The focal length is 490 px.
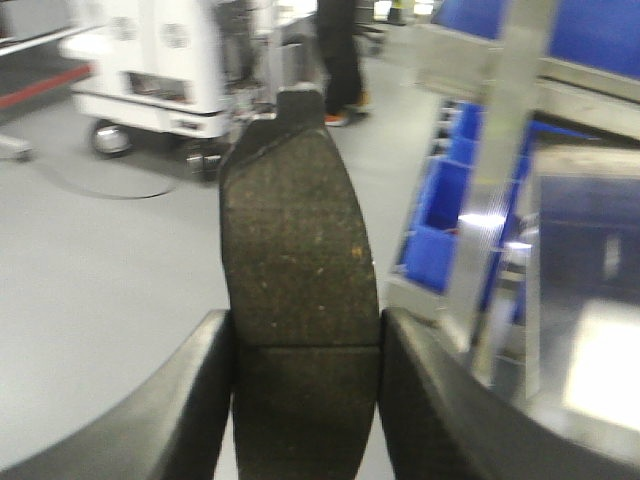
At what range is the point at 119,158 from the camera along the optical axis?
2352mm

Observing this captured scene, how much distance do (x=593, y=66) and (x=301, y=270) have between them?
35.81 inches

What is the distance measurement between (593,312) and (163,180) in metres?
1.979

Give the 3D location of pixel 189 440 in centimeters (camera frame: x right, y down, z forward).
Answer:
(-1.9, 3.5, 7.7)

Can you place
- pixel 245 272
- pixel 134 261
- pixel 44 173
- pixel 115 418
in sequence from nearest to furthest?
1. pixel 115 418
2. pixel 245 272
3. pixel 134 261
4. pixel 44 173

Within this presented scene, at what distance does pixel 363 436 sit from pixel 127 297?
158.4cm

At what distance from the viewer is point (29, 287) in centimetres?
160.5

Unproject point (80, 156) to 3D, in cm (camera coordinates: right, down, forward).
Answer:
(-108.6, -29.0, 235.6)

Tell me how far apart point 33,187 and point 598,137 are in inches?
83.13

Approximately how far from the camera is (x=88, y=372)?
1.330 metres

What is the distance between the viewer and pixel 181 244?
1.809 metres

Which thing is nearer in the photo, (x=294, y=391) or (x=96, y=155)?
(x=294, y=391)

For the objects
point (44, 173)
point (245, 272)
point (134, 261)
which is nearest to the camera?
point (245, 272)

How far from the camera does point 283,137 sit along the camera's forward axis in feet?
0.370

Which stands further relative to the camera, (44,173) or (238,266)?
(44,173)

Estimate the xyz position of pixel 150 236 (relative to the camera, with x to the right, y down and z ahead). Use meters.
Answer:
(-0.593, 0.071, 1.847)

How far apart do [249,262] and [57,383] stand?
1421 millimetres

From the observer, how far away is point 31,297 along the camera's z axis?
1569mm

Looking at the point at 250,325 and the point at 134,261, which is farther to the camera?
the point at 134,261

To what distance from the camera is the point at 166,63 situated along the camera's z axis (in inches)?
75.46

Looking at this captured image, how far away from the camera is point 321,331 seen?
0.109m

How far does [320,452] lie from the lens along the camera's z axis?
11.5 cm

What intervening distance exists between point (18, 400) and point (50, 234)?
0.749 metres
